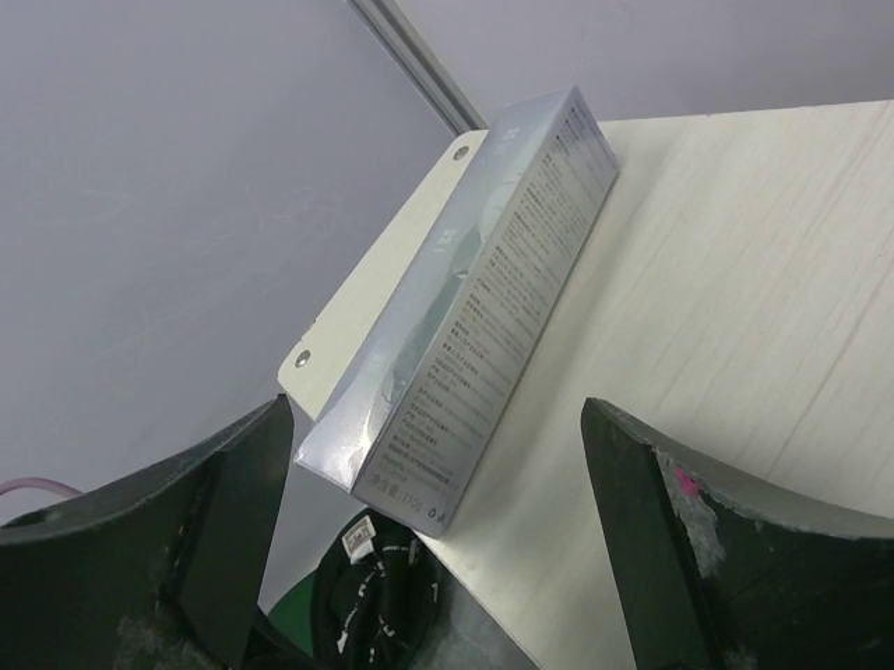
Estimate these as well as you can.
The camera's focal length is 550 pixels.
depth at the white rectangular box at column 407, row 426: 16.9 centimeters
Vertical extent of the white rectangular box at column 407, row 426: 4.7 centimeters
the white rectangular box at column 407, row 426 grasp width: 5.3 centimeters
